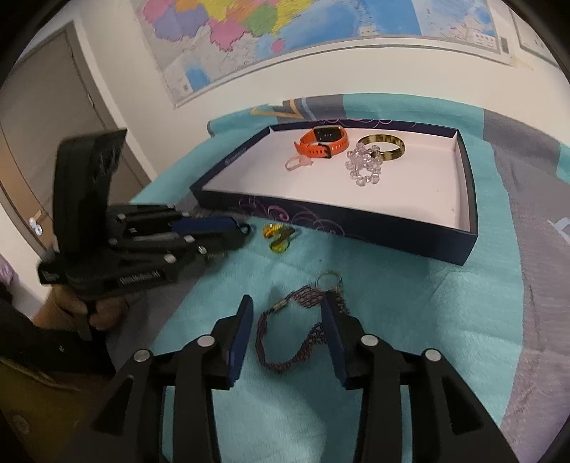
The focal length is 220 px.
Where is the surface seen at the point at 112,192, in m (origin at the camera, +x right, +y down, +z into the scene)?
(-1.093, -0.342, 1.022)

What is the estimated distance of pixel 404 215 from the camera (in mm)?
159

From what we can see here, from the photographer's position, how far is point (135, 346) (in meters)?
0.15

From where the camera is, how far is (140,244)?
129 millimetres

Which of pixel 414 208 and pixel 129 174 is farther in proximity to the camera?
pixel 129 174

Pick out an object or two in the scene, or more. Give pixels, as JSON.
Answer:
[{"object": "map", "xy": [285, 32]}, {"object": "bracelet", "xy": [285, 331]}]

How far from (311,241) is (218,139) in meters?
0.48

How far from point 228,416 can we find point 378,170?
0.25 metres

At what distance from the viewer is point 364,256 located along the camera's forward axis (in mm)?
149

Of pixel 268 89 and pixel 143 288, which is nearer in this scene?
pixel 143 288

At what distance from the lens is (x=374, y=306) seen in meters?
0.12

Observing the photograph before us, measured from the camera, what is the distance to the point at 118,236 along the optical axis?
0.427 feet

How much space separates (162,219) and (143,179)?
137.8 centimetres

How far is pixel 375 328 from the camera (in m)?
0.11

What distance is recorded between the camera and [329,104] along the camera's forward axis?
343 mm

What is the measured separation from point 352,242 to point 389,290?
4.9cm

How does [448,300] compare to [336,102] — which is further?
[336,102]

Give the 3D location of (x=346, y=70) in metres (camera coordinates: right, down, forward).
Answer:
(0.107, -0.315, 0.286)
